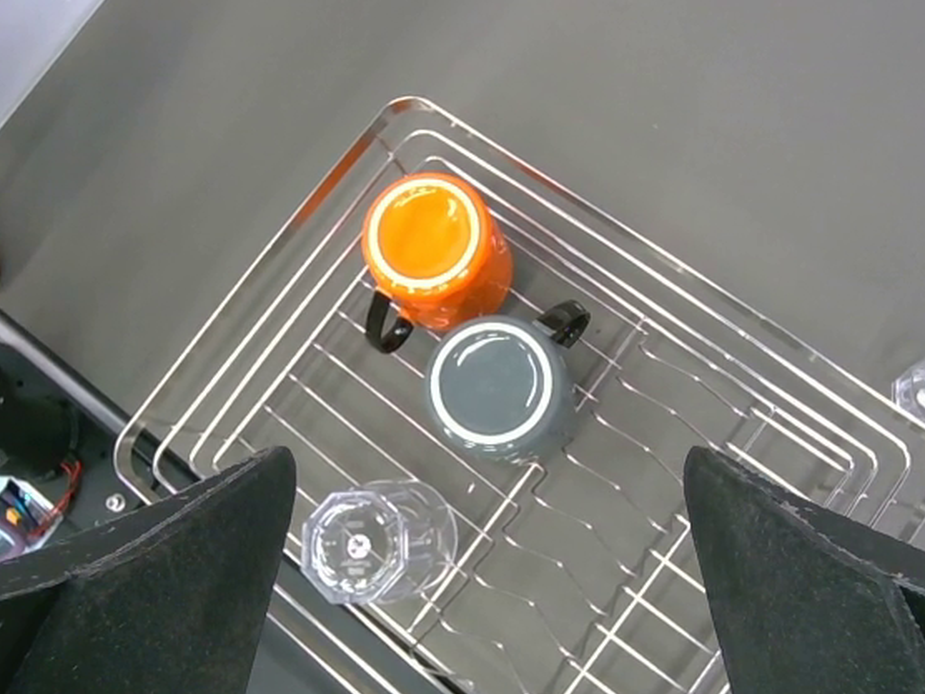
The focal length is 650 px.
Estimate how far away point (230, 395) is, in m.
0.516
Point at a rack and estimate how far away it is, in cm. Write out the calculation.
Position in the image: (564, 624)
Edges: (402, 651), (675, 258)
Span in pixels = √((675 - 402)² + (651 - 258)²) = 479 px
Physical span ≈ 35.0 cm
Depth = focal length · physical span / span in pixels = 650 · 35.0 / 479 = 47.5 cm
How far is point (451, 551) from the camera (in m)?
0.450
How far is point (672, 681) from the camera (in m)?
0.439
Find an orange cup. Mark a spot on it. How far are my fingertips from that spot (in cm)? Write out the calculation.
Where the fingertips would meet: at (487, 460), depth ≈ 14.9 cm
Orange cup: at (435, 250), depth ≈ 40.1 cm
Ahead = object depth - fingertip depth = 40.1 - 14.9 = 25.2 cm
Right of the fingertips ≈ -3.9 cm
Down from the fingertips ≈ -9.4 cm
Total distance = √(ahead² + right² + down²) = √(25.2² + (-3.9)² + (-9.4)²) = 27.2 cm
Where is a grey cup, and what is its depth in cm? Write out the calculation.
Position in the image: (498, 386)
Edges: (428, 366), (573, 385)
Span in pixels = √((573 - 428)² + (385 - 366)²) = 146 px
Physical span ≈ 8.6 cm
Depth = focal length · physical span / span in pixels = 650 · 8.6 / 146 = 38.3 cm
